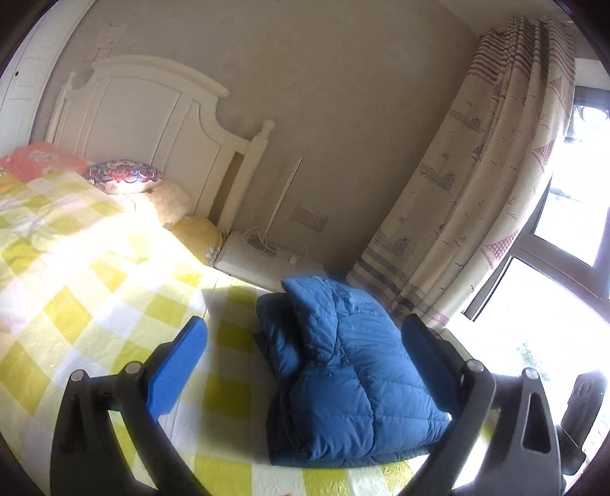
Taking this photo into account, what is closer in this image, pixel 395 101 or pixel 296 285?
pixel 296 285

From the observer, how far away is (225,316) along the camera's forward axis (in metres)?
0.358

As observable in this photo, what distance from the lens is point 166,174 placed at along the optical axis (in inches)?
39.03

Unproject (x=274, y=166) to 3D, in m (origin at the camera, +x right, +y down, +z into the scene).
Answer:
(-0.147, -0.411, 1.084)

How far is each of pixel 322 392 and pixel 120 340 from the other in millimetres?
247

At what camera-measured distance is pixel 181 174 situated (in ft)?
3.295

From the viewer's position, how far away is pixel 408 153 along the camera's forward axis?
110.5 centimetres

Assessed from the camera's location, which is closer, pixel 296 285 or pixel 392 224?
pixel 296 285

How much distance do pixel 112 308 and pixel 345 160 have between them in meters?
1.125

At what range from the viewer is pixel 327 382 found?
220mm

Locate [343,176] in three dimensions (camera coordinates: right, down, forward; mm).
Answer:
(197, -376, 1137)

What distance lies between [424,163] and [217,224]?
103.0 centimetres

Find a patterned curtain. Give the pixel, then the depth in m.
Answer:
(496, 172), 0.539 m

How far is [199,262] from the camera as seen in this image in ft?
1.510

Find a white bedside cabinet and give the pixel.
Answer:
(259, 256)

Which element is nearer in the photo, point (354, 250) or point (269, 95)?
point (269, 95)

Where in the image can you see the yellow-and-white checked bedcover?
(76,298)

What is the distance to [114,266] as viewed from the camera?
286mm

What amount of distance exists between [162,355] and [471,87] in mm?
1470

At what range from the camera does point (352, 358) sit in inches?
10.14

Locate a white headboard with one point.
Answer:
(153, 111)
